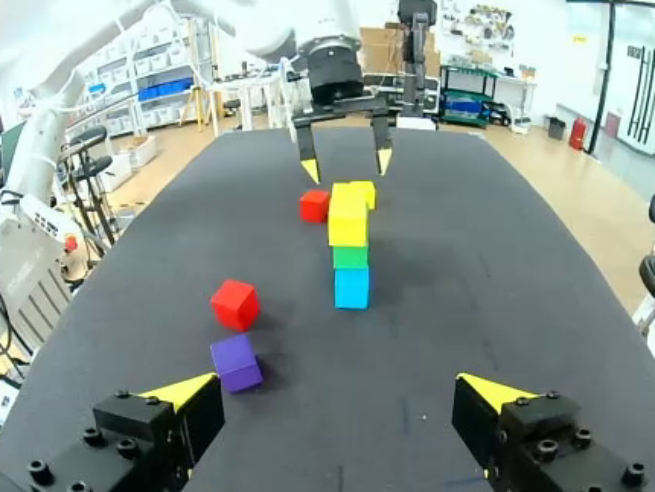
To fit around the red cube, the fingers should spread 4.3 cm.
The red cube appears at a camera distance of 25.9 cm.
